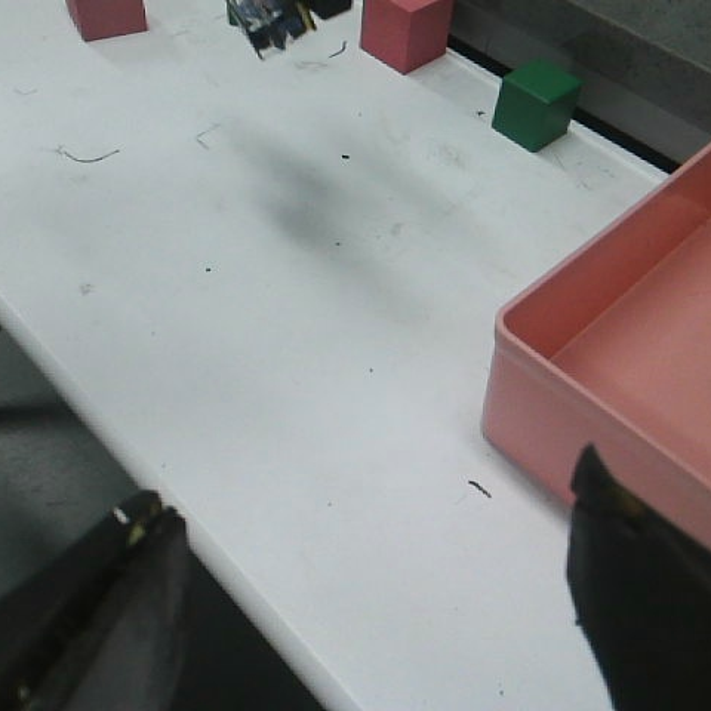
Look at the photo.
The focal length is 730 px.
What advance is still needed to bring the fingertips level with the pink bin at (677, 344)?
36.5 centimeters.
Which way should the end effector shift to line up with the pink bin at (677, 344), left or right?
Right.
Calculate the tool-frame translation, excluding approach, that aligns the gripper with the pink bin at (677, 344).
Right by 20.9 centimeters / down by 10.6 centimeters.
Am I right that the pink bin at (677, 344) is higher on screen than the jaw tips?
Yes.
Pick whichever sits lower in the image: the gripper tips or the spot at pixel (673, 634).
The spot at pixel (673, 634).
